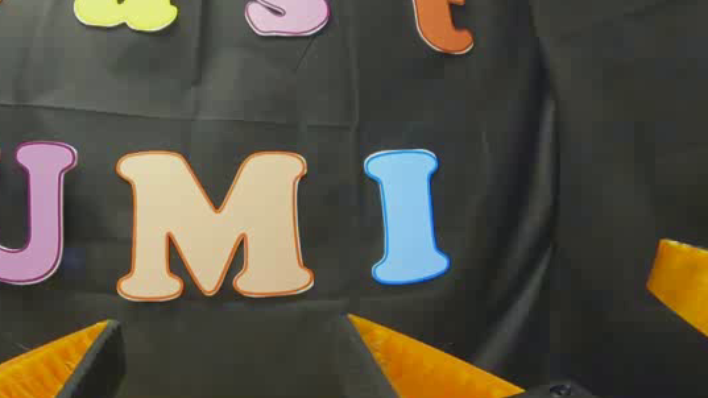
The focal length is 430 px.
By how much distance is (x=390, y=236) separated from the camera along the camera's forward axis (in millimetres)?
799

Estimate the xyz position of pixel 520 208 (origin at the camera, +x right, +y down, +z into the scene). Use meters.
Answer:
(0.377, 0.036, 0.902)

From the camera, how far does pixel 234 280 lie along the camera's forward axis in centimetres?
69.4

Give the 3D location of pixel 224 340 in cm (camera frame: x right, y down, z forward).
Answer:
(-21.0, 29.2, 68.7)

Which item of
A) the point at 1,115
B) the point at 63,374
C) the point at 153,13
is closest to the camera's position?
the point at 63,374

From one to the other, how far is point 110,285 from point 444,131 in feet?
2.40

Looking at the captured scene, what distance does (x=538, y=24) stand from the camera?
96.5cm

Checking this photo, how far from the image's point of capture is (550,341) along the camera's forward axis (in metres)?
0.82

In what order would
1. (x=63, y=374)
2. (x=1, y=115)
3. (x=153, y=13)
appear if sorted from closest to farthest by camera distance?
(x=63, y=374) → (x=1, y=115) → (x=153, y=13)

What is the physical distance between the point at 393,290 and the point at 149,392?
1.650 feet

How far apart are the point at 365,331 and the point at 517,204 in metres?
0.83

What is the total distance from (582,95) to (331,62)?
0.64 meters

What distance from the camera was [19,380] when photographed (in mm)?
81

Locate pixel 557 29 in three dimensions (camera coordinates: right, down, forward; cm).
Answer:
(57.9, -46.5, 95.8)

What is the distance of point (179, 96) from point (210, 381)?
60.3 centimetres

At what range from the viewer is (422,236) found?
819 mm

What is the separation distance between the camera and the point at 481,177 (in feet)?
2.90

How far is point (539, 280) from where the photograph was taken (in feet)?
2.91

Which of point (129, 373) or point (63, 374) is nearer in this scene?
point (63, 374)

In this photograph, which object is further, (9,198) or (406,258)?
(406,258)

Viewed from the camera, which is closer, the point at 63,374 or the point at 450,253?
the point at 63,374

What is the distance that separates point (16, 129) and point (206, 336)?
55.0 centimetres

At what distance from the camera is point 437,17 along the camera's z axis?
91.8cm
